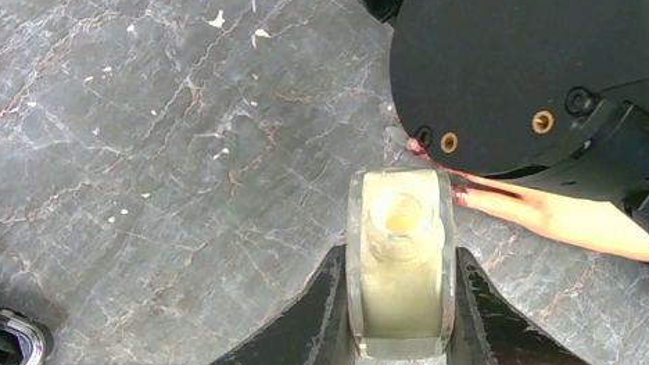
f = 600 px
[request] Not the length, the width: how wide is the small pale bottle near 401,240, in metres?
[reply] 0.022 m, roughly.
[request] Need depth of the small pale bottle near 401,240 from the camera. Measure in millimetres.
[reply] That's 116 mm.
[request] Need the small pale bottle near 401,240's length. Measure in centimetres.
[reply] It comes to about 3.9 cm.
